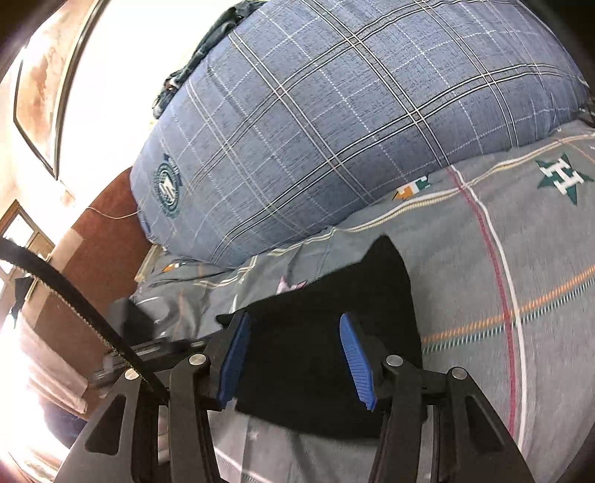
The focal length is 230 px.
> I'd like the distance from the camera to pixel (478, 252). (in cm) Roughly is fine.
18
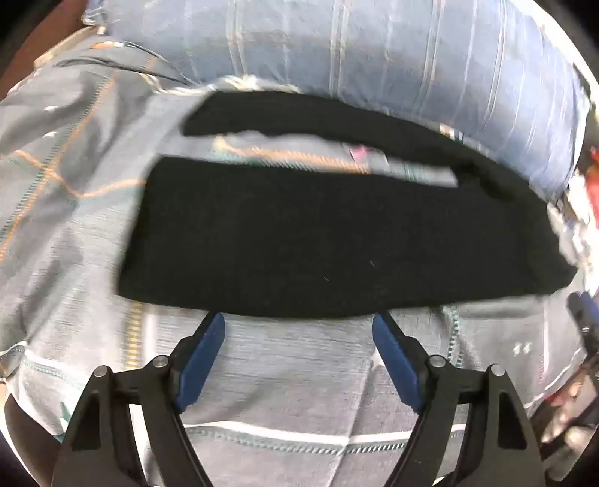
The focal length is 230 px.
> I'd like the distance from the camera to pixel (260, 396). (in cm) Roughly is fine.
12
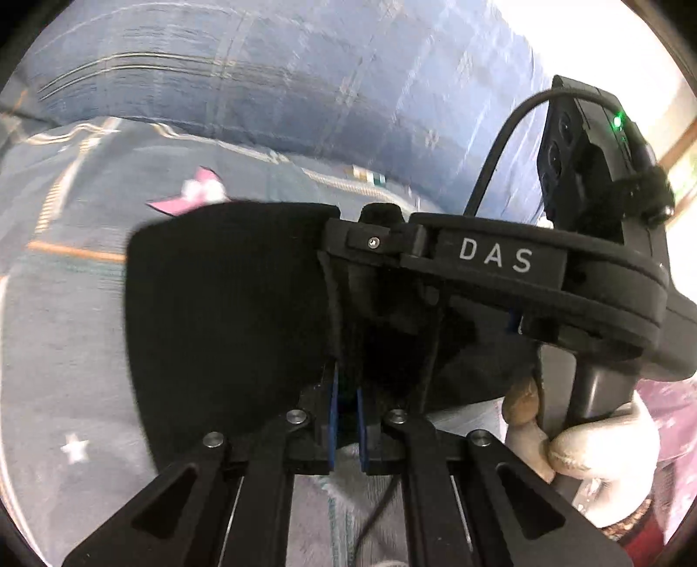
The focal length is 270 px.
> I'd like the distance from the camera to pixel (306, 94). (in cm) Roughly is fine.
25
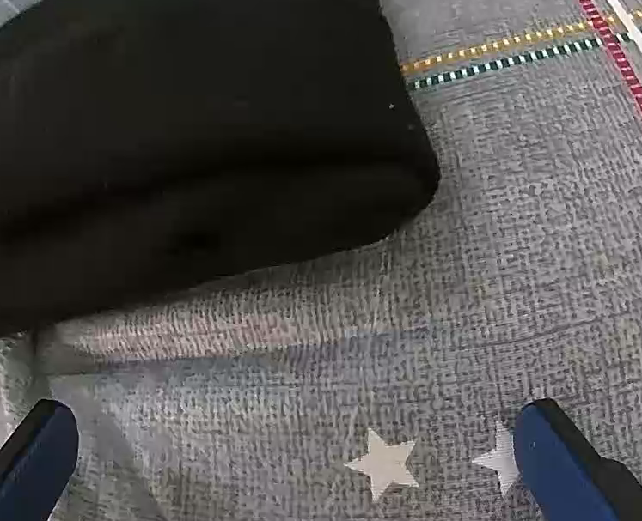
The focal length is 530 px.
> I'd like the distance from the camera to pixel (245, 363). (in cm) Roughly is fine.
15
